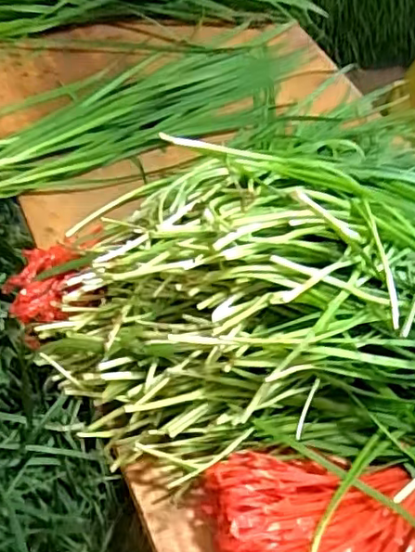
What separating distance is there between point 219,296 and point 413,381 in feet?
0.569

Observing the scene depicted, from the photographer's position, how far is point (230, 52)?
796mm

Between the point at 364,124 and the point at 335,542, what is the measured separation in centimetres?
51.2

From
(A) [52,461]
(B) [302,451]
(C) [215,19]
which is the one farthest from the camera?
(C) [215,19]

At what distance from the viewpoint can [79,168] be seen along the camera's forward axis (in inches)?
24.26

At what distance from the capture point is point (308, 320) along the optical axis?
405mm

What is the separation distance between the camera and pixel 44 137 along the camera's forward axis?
62.7cm

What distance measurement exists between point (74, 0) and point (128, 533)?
76.9cm

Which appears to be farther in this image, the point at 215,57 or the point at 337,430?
the point at 215,57

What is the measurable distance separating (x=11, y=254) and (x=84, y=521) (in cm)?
39.4

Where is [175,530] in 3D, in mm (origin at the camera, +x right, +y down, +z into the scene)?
(-24, 188, 422)

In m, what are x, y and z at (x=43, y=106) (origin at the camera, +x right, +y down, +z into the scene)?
(-0.187, -0.190, 0.662)

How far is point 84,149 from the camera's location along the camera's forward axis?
0.633 meters

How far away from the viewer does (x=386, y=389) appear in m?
0.452

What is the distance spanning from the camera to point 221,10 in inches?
32.82

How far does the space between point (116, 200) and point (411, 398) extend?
0.329 metres

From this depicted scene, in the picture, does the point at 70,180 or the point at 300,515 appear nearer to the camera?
the point at 300,515

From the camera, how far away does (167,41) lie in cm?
80.0

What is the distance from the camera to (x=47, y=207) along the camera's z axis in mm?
585

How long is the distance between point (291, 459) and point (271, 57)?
0.577 metres

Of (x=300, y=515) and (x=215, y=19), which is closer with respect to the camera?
(x=300, y=515)

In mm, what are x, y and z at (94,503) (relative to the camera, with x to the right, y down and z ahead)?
(-165, 331, 825)

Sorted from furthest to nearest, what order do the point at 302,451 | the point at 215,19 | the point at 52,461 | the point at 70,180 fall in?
the point at 215,19 → the point at 52,461 → the point at 70,180 → the point at 302,451
